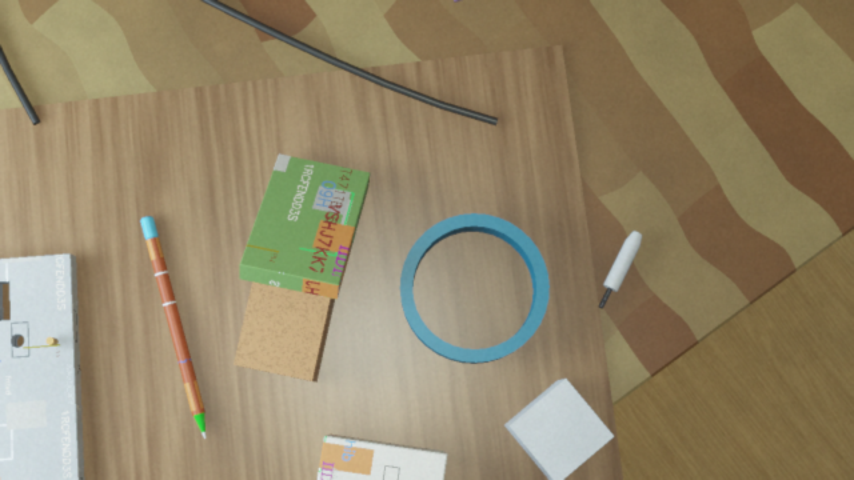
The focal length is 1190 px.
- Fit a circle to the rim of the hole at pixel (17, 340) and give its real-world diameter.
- roughly 0.9 cm
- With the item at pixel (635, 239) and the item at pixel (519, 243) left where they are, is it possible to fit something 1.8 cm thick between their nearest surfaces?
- yes
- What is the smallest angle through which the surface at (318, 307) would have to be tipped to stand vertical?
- roughly 90 deg
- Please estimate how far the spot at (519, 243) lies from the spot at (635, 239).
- roughly 7.6 cm
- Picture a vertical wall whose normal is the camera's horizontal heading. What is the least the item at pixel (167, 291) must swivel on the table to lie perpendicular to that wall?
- roughly 19 deg
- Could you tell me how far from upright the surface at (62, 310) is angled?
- roughly 90 deg
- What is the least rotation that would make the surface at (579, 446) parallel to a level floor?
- roughly 0 deg
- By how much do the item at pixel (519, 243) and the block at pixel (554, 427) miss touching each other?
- roughly 3.1 cm
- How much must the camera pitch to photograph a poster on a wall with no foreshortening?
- roughly 82 deg
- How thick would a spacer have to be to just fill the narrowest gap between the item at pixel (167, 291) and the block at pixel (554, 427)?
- roughly 18.5 cm
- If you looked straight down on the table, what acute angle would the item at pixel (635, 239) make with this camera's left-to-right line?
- roughly 63 deg
